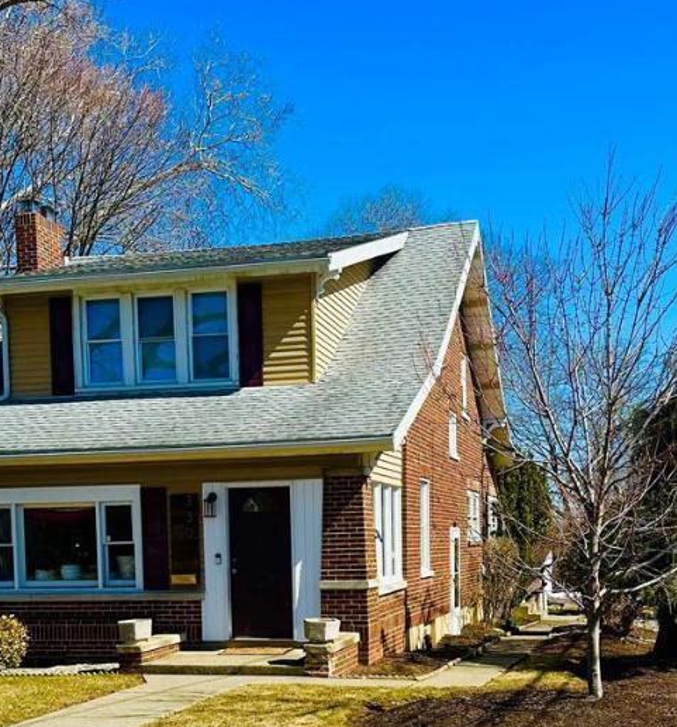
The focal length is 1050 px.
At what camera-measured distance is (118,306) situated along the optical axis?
53.5ft

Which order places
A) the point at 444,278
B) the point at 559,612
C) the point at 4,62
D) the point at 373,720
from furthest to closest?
the point at 559,612, the point at 4,62, the point at 444,278, the point at 373,720

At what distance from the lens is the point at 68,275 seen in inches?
629

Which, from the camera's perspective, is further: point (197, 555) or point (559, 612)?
point (559, 612)

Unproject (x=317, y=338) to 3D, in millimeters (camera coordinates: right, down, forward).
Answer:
(-320, -370, 15817)

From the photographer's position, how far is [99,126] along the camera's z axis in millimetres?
27208

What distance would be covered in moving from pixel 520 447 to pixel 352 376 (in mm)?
4178

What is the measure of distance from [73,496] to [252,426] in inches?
122

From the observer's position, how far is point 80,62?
26.2 meters

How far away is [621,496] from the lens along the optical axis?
422 inches

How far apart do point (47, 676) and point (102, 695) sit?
1962 mm

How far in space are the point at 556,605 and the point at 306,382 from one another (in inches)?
724

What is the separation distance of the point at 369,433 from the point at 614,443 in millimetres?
3394

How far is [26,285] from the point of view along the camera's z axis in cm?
1619

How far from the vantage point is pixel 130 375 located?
1632 centimetres

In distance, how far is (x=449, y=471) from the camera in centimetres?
1957

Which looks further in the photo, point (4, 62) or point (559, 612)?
point (559, 612)

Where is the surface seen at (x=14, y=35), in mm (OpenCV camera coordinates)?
(-6928, -7001, 22365)

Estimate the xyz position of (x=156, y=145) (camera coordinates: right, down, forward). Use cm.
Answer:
(-496, -593, 2861)

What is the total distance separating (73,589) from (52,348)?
3938 millimetres

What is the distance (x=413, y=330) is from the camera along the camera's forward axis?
16666mm

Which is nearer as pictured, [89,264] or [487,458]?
[89,264]

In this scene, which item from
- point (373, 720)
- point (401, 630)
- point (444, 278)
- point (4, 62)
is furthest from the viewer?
point (4, 62)
